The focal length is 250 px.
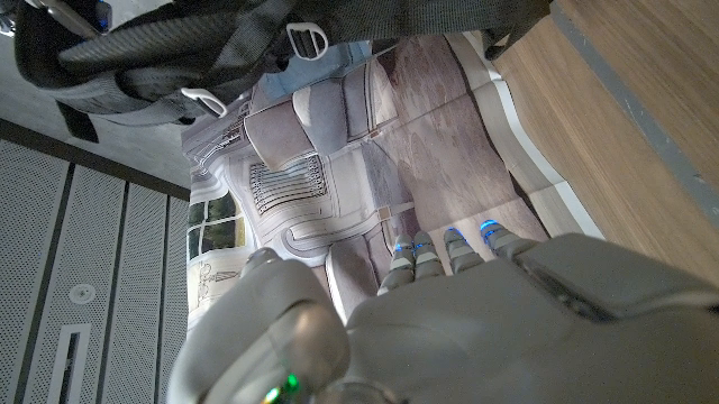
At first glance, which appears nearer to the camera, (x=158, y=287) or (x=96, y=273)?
(x=96, y=273)

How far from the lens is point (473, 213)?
0.417 metres

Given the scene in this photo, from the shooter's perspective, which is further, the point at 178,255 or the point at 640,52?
the point at 178,255

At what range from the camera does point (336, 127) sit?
586mm

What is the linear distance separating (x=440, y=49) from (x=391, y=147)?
214 mm

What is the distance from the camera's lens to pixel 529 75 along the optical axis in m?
0.374

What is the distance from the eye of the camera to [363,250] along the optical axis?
505 millimetres

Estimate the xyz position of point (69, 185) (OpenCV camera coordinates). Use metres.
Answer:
(-1.258, -0.115, 1.076)

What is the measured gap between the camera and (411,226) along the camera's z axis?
0.457 metres

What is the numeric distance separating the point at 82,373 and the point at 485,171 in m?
1.443

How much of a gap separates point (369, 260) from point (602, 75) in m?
0.394

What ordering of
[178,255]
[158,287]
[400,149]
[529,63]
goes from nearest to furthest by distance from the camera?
[529,63] < [400,149] < [158,287] < [178,255]

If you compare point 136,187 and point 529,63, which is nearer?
point 529,63

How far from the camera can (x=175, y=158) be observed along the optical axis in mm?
1326

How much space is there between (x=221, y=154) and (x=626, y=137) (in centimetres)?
79.1

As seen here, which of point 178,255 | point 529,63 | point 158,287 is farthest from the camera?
point 178,255

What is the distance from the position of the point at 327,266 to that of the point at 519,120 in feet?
1.440

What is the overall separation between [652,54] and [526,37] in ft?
0.630

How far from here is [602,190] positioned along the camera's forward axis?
30.4 cm

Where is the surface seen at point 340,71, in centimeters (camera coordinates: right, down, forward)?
(-4.9, -33.0, 62.3)

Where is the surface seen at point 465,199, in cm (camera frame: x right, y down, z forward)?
(18.4, -2.5, 43.7)

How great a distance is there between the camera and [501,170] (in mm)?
433

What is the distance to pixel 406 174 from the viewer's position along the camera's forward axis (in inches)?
20.05
